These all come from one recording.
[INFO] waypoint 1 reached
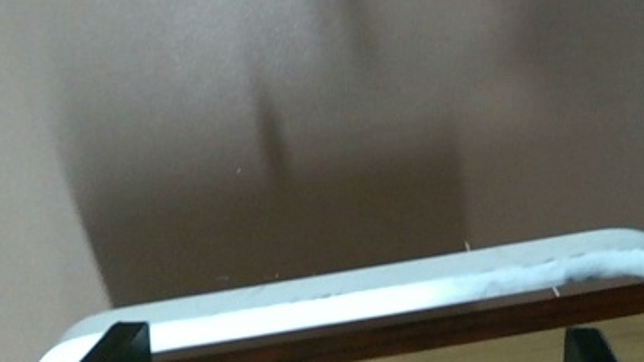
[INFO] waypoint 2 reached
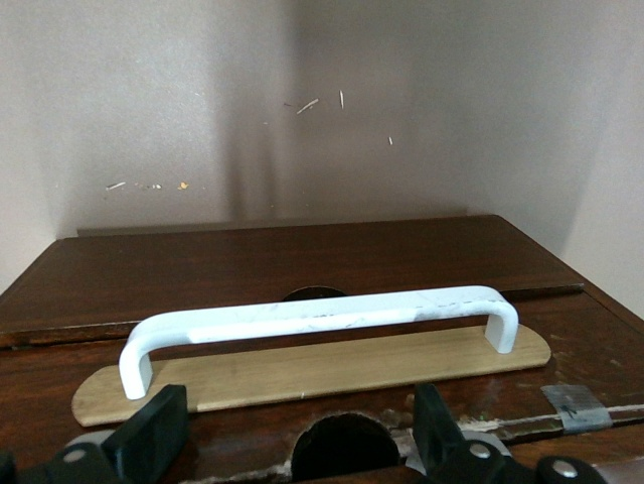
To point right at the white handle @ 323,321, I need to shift 0.01 m to the right and 0.03 m up.
